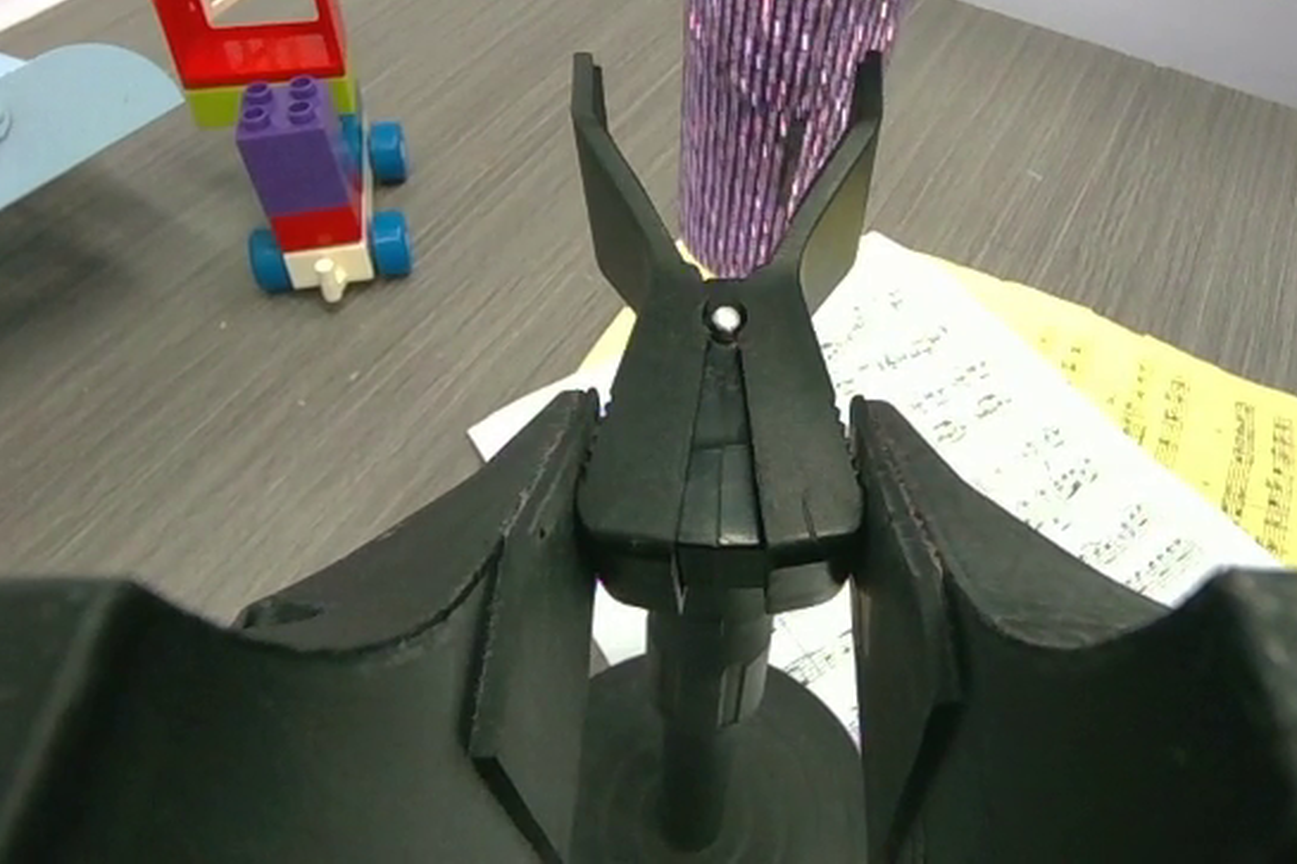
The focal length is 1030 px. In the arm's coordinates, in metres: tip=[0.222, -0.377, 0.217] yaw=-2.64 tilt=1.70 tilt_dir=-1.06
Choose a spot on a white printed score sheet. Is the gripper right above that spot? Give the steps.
White printed score sheet: at (924, 353)
Where the gripper would land: (720, 422)
Gap right in the image ≈ 0.089 m
Gap up in the image ≈ 0.201 m
Image right, in the arm's axes = (cos(yaw), sin(yaw)) = (cos(-2.64), sin(-2.64)) = (-0.877, -0.481)
Image up, in the arm's axes = (-sin(yaw), cos(yaw)) = (0.481, -0.877)
Move = gap right * image right + gap up * image up = 0.089 * (-0.877, -0.481) + 0.201 * (0.481, -0.877) = (0.019, -0.219) m
Target = tip + move = (0.222, -0.377) + (0.019, -0.219) = (0.241, -0.596) m
Length of the move = sqrt(0.019^2 + (-0.219)^2) = 0.220 m
Lined up (within 0.02 m)? 0.220 >= 0.02, so no
